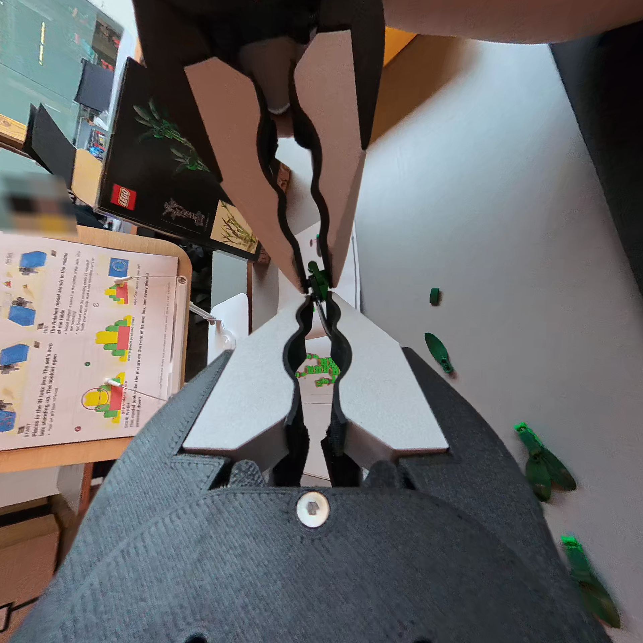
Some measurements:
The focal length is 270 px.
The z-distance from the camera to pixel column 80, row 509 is 1.17 meters.
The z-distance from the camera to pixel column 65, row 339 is 0.37 meters.
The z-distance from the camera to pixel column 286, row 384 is 0.08 meters.
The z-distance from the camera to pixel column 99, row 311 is 0.40 meters.
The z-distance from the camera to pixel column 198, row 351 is 2.30 meters.
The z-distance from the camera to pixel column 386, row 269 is 0.35 meters.
